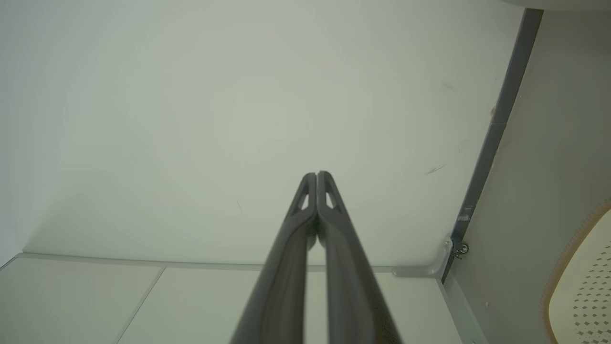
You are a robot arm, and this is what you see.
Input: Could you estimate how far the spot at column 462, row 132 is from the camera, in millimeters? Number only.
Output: 701
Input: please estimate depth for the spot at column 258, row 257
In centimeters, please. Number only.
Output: 102.0
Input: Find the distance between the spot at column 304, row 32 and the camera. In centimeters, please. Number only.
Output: 58.6
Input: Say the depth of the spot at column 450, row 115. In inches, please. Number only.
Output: 26.7
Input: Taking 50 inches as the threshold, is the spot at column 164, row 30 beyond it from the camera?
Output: Nope.
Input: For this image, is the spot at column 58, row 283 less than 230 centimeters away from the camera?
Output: Yep.
